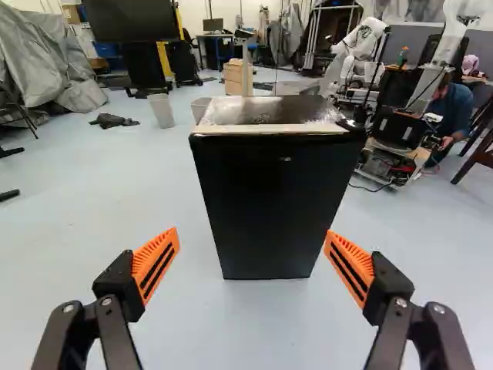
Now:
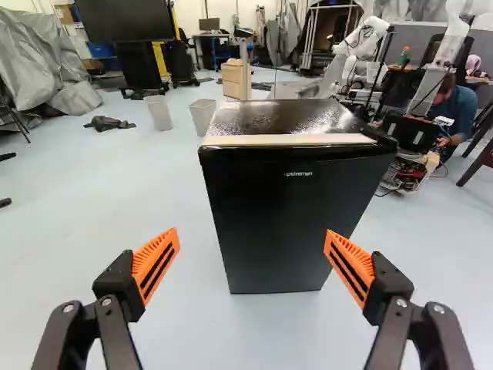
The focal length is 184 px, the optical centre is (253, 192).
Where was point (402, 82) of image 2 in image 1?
[400, 82]
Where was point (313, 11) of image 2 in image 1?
[315, 11]
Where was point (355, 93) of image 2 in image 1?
[352, 92]
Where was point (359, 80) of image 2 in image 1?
[357, 80]
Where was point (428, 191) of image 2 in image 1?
[422, 187]
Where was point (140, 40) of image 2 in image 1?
[145, 40]
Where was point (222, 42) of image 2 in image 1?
[225, 43]
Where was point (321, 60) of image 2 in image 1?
[323, 60]
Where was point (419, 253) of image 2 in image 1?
[407, 247]
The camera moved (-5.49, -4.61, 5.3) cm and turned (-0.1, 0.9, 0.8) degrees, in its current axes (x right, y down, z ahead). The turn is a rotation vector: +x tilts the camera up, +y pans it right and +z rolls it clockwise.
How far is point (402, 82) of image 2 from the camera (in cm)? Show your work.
Match in image 1: (400, 82)
Lens distortion: small
Corrected for the turn = (400, 82) rotated by (0.1, -0.9, -0.8) degrees = (394, 81)
Shift in x = 394 - 402 = -8 px, too small to triangulate
Estimated depth ≈ 216.9 cm
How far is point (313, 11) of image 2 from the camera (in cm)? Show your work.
Match in image 1: (315, 11)
Lens distortion: too large to triangulate
Estimated depth ≈ 409.3 cm
